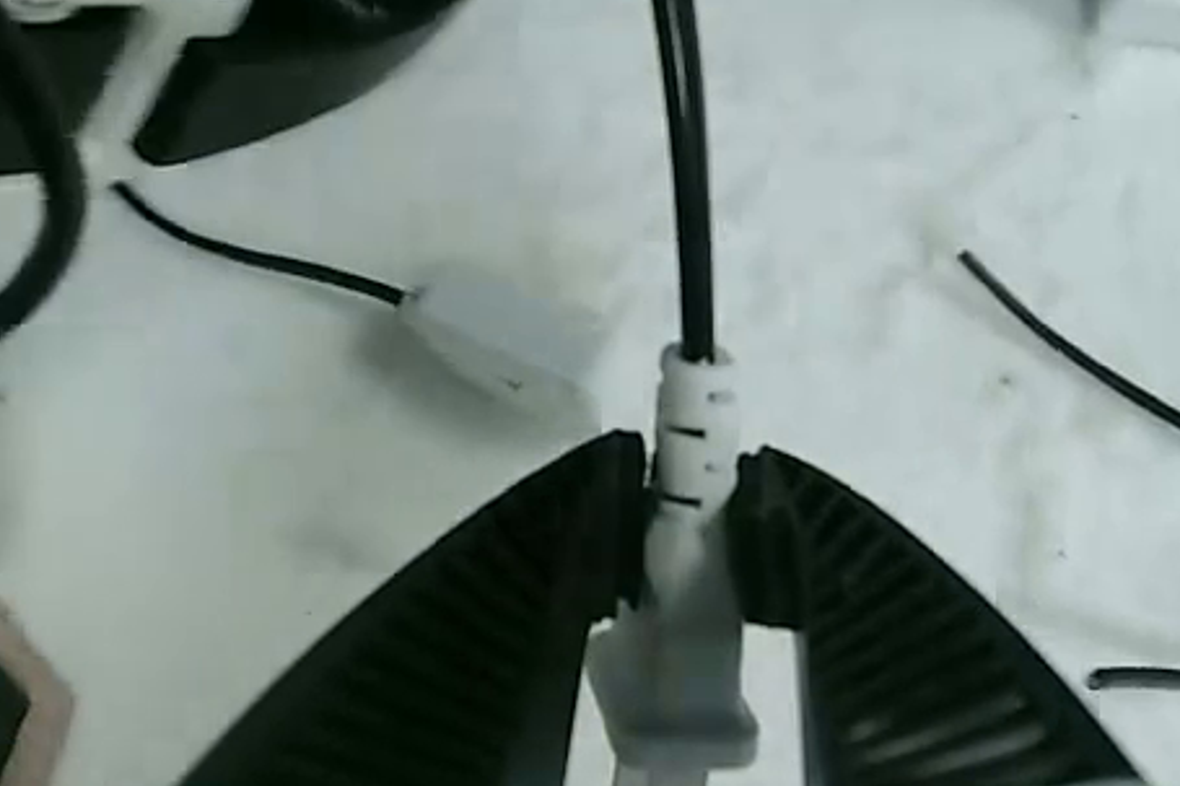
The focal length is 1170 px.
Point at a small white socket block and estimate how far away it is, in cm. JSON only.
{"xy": [527, 348], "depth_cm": 25.4}
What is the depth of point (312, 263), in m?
0.28
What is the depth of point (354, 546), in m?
0.26
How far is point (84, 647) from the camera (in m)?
0.25
